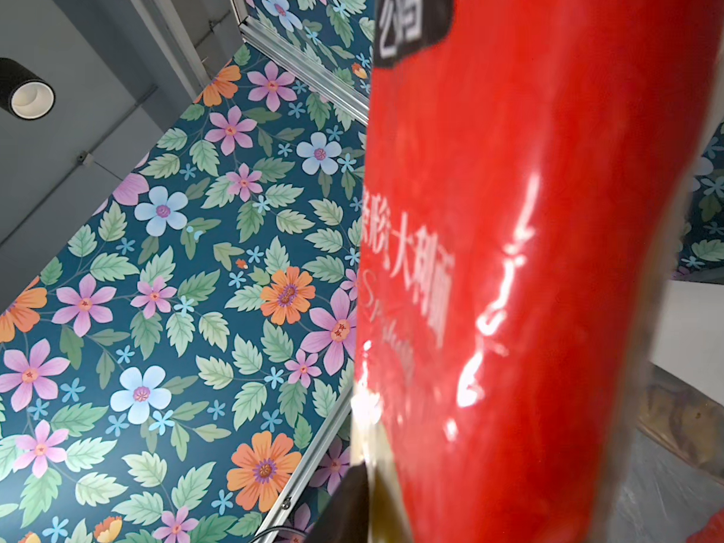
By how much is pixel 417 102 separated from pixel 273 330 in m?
0.756

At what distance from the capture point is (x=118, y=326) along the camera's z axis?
79.7 cm

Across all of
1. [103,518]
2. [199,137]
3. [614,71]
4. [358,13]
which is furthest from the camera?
[199,137]

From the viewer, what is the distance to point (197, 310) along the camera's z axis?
2.634 ft

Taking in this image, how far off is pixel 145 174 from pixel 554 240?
913 millimetres

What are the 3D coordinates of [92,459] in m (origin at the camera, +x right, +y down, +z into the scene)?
(-0.418, 0.282, 0.759)

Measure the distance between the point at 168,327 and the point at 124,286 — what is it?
0.336 ft

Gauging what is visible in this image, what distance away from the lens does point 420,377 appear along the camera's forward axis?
71mm

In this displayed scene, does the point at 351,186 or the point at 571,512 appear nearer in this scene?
the point at 571,512

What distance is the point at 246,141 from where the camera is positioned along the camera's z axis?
855 millimetres

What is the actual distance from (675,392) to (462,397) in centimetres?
18.3

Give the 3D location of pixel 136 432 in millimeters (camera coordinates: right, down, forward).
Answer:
(-361, 249, 767)

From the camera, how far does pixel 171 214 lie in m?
0.831

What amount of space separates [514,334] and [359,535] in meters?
0.055

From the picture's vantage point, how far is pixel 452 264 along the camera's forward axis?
6.1 cm

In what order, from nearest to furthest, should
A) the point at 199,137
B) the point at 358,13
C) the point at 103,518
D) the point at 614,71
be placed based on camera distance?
the point at 614,71 → the point at 358,13 → the point at 103,518 → the point at 199,137

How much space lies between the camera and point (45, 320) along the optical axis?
31.32 inches

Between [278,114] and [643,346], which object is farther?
[278,114]

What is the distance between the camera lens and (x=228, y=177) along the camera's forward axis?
84.4 centimetres

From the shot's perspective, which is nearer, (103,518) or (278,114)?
(103,518)

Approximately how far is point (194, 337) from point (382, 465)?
30.28 inches

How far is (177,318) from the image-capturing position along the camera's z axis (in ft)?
2.625

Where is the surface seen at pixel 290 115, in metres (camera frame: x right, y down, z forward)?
(-0.136, -0.305, 0.864)
